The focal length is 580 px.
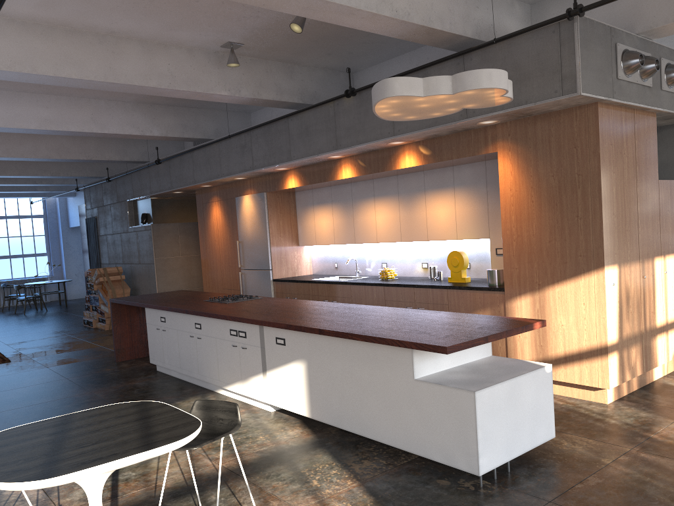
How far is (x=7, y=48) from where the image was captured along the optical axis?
5.55 meters

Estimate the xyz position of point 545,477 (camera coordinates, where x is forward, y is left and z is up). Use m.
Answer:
(3.90, -1.23, -1.42)

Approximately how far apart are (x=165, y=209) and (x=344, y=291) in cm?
588

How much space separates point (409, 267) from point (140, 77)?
4.12 metres

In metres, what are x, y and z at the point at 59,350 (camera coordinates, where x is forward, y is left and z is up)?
(10.10, 5.24, -1.47)

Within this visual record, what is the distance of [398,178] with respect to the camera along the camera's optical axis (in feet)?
25.6

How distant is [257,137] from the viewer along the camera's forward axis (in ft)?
27.8

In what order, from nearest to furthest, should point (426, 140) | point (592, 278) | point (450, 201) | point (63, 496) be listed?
1. point (63, 496)
2. point (592, 278)
3. point (426, 140)
4. point (450, 201)

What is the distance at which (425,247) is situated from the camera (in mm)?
7871

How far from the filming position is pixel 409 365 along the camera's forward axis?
4150mm

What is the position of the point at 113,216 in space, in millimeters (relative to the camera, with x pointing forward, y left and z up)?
(13493, 5749, 1141)

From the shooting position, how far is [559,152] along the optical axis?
5.40 m

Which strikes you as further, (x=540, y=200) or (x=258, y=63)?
(x=258, y=63)

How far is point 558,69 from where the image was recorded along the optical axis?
190 inches

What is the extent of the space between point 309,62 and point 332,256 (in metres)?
3.08

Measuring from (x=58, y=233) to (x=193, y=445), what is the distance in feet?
66.0

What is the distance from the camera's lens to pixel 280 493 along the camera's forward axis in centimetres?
394

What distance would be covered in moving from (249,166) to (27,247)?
14.9 metres

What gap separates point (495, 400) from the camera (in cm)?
386

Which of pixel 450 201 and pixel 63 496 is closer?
pixel 63 496

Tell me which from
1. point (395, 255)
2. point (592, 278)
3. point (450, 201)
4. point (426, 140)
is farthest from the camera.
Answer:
point (395, 255)

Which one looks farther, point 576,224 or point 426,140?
point 426,140

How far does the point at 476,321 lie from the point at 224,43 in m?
4.41
